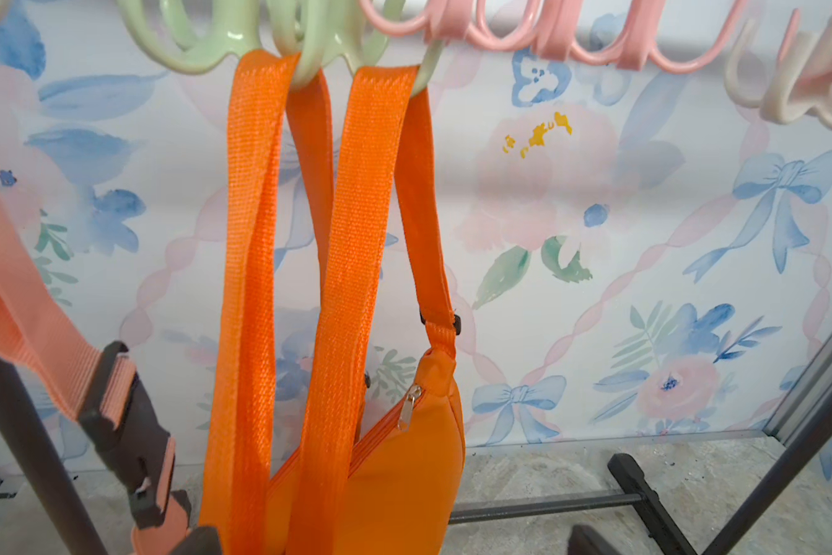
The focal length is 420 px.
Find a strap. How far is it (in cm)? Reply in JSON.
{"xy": [381, 90], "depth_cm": 15.0}
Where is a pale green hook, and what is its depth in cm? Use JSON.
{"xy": [232, 38], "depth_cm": 14.6}
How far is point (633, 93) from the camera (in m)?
0.421
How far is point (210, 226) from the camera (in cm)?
41.0
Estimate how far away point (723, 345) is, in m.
0.622
